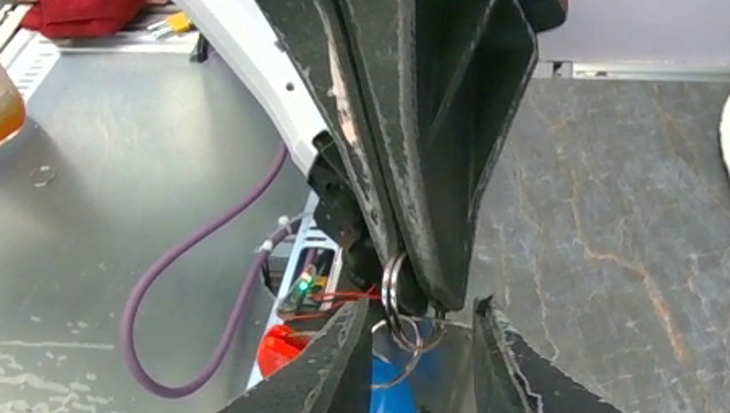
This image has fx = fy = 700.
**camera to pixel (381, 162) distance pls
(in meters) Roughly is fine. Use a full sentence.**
Relative to the camera, pixel (381, 162) sits at a depth of 0.15 m.

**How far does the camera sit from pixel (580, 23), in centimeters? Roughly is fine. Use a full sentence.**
Along the camera's viewing axis, pixel (580, 23) is 70 cm out.

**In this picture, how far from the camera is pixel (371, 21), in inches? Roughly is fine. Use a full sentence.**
Measured from the camera, pixel (371, 21) is 6 in away.

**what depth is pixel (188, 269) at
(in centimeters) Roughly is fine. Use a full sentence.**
Looking through the camera, pixel (188, 269) is about 58 cm away.

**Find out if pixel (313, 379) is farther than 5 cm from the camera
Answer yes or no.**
yes

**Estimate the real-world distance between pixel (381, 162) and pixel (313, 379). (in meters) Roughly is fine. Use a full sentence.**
Pixel (381, 162) and pixel (313, 379) are 0.07 m apart.

